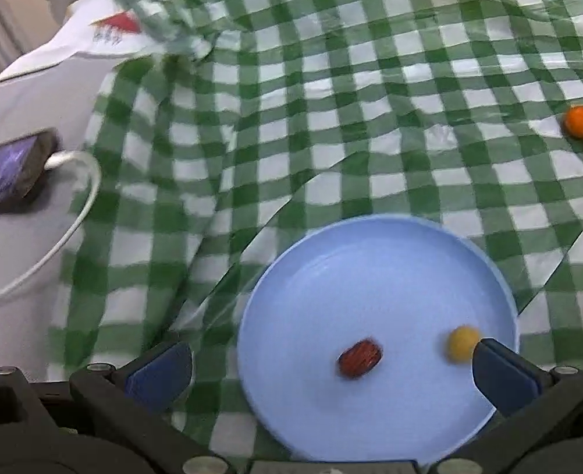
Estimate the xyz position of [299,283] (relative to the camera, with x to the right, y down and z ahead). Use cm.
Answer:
(0.7, 3.7, 34.5)

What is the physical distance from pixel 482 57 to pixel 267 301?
0.40 m

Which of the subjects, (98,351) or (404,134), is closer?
(98,351)

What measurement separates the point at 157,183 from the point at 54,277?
140mm

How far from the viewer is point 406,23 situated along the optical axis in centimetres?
50.1

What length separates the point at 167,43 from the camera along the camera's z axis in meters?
0.45

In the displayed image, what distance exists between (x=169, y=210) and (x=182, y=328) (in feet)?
0.32

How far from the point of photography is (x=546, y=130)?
38.9cm

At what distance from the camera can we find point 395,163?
41.1 centimetres

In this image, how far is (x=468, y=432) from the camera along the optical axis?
9.27 inches

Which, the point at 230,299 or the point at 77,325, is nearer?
the point at 77,325

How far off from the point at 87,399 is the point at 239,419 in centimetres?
23.7

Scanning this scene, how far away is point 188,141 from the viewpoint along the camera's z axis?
0.46 m

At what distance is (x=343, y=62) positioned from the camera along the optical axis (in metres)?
0.53

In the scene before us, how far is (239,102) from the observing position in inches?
20.59

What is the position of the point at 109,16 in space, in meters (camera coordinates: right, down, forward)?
(-0.225, -0.263, 0.441)

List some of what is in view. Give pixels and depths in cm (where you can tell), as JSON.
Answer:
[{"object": "small yellow fruit", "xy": [463, 343], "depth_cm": 27.5}, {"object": "checked cloth", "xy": [406, 23], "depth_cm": 50.1}, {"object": "white charging cable", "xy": [57, 250]}, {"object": "dark red date", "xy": [360, 359], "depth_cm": 28.6}, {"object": "light blue plate", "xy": [383, 256], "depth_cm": 34.2}]

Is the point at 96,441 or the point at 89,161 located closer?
the point at 96,441
